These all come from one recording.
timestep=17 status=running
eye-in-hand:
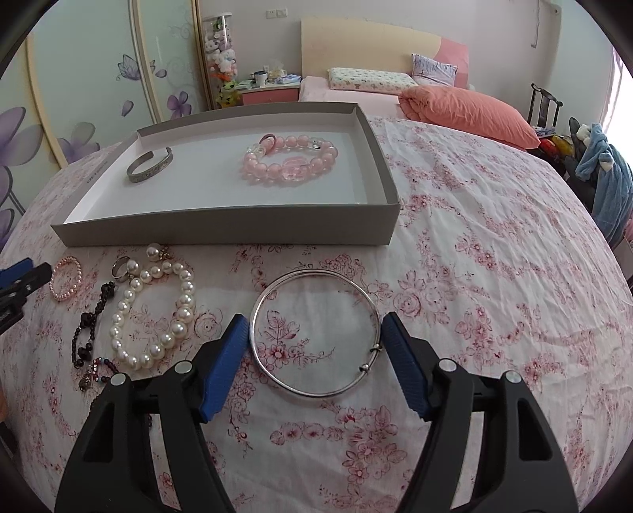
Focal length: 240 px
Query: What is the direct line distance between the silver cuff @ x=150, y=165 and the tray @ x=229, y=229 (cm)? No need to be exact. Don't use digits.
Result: twenty centimetres
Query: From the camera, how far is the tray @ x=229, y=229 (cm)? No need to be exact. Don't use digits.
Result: fourteen centimetres
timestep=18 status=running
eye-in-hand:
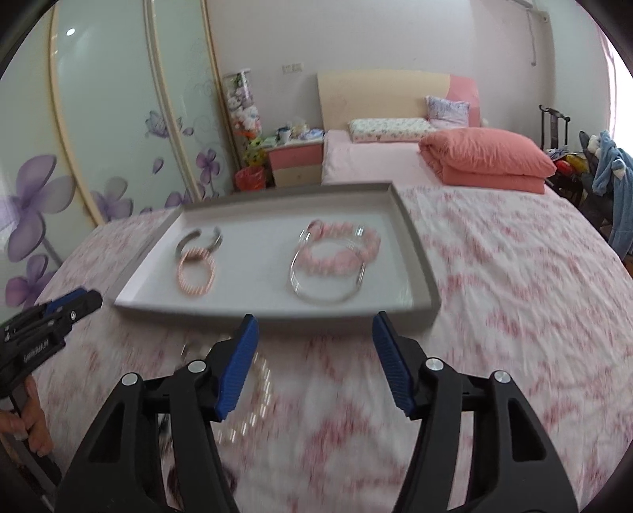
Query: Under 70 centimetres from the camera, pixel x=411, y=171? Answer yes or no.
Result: no
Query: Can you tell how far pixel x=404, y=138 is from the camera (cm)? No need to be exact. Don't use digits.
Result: one hundred fifty-two centimetres
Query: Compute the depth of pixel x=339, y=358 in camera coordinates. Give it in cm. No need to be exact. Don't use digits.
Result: seventeen centimetres
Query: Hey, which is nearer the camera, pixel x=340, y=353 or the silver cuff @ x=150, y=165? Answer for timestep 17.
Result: pixel x=340, y=353
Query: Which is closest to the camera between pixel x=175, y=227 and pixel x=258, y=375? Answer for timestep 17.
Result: pixel x=258, y=375
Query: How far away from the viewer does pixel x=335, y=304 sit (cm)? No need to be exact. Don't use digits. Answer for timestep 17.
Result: thirteen centimetres
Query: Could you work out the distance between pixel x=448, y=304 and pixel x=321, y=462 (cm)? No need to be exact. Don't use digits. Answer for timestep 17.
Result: eleven centimetres
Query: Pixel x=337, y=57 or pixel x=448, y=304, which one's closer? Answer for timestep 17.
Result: pixel x=448, y=304
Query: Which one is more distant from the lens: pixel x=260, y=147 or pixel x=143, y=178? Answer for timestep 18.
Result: pixel x=260, y=147
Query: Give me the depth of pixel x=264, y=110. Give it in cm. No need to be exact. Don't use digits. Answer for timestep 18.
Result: one hundred ninety centimetres
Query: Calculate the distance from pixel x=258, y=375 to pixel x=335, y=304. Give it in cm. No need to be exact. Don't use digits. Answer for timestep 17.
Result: six centimetres
